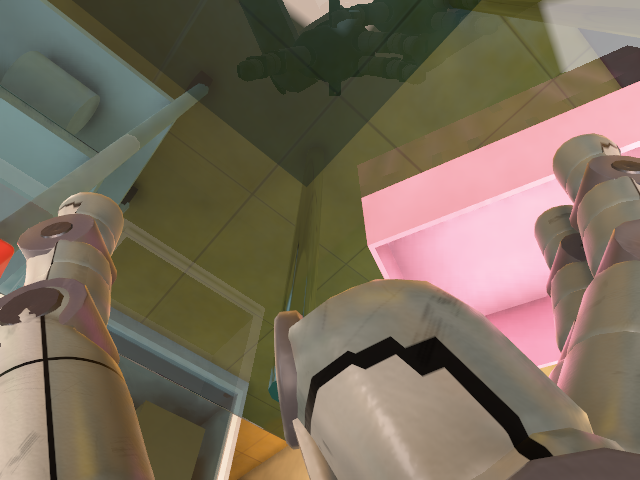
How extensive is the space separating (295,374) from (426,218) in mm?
200

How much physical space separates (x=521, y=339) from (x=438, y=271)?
0.076 meters

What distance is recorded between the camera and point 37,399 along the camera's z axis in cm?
6.0

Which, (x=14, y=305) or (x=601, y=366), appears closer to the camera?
(x=601, y=366)

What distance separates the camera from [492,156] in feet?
0.784

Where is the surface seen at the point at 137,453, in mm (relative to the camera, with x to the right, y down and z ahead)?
(-27, 32, 60)

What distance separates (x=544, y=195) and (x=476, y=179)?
0.072m

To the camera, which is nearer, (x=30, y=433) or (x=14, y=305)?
(x=30, y=433)

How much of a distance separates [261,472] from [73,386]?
192.8cm

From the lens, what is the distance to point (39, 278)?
0.092 m

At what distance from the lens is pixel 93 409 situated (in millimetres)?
61

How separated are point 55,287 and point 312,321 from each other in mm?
77

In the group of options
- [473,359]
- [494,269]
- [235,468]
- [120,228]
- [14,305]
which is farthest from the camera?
[235,468]

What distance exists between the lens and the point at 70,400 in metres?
0.061

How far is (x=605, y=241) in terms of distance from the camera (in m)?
0.077

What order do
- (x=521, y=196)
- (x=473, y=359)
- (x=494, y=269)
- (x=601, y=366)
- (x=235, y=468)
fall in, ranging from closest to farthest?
(x=473, y=359) → (x=601, y=366) → (x=521, y=196) → (x=494, y=269) → (x=235, y=468)

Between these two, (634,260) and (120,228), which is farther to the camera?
(120,228)

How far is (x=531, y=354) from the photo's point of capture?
279mm

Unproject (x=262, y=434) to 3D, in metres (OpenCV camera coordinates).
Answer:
(-0.235, 0.794, 1.646)

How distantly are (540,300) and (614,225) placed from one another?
26.4 cm

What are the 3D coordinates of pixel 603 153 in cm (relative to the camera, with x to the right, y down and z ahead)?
(7.1, -2.2, 10.2)

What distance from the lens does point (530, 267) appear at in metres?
0.298

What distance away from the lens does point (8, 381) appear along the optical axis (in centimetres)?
6.4
